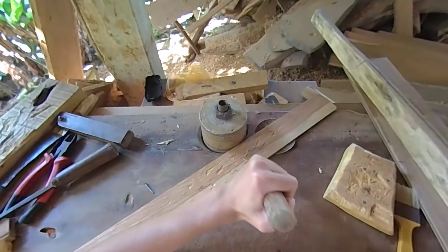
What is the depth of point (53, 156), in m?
0.44
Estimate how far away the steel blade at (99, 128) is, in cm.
49.7
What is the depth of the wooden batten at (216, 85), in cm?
66.8
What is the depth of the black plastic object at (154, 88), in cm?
71.1
